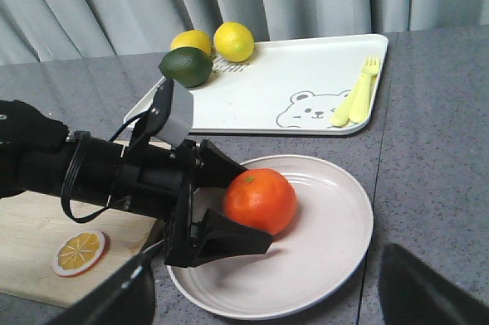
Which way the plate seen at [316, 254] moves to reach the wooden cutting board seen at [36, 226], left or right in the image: left.
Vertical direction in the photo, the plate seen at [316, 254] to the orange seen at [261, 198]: up.
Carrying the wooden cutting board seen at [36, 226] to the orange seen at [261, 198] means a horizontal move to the right in the frame.
